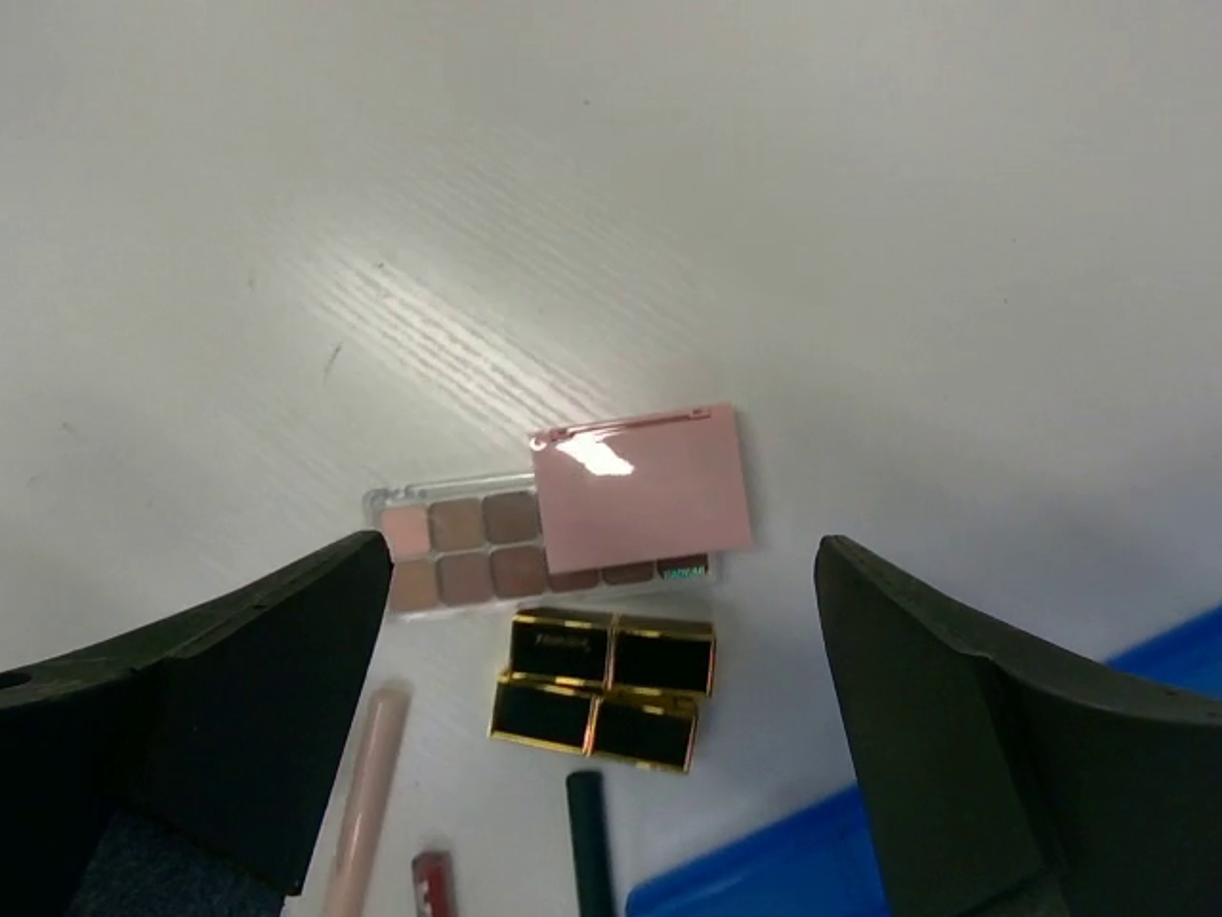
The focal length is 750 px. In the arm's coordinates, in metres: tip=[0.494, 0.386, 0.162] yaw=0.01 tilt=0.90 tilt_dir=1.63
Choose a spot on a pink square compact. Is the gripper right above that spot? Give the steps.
Pink square compact: pixel (634, 488)
Where the gripper would land: (633, 515)
Offset right in the image ≈ 0.000 m
Offset up in the image ≈ 0.010 m
Image right, in the arm's axes = (cos(yaw), sin(yaw)) = (cos(0.01), sin(0.01)) = (1.000, 0.010)
Image up, in the arm's axes = (-sin(yaw), cos(yaw)) = (-0.010, 1.000)
Move = offset right · image right + offset up · image up = 0.000 · (1.000, 0.010) + 0.010 · (-0.010, 1.000) = (0.000, 0.010) m
New position = tip + move = (0.494, 0.386) + (0.000, 0.010) = (0.494, 0.396) m
Length of the move = √(0.000² + 0.010²) = 0.010 m
Lined up (within 0.02 m)? 0.010 < 0.02, so yes
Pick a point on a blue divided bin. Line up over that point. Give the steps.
Blue divided bin: pixel (804, 868)
Where the gripper would land: (633, 515)
Offset right in the image ≈ 0.058 m
Offset up in the image ≈ -0.116 m
Image right, in the arm's axes = (cos(yaw), sin(yaw)) = (cos(0.01), sin(0.01)) = (1.000, 0.010)
Image up, in the arm's axes = (-sin(yaw), cos(yaw)) = (-0.010, 1.000)
Move = offset right · image right + offset up · image up = 0.058 · (1.000, 0.010) + (-0.116) · (-0.010, 1.000) = (0.059, -0.115) m
New position = tip + move = (0.494, 0.386) + (0.059, -0.115) = (0.553, 0.271) m
Length of the move = √(0.059² + (-0.115)²) = 0.129 m
Lined up to begin with (within 0.02 m)? 0.129 ≥ 0.02, so no
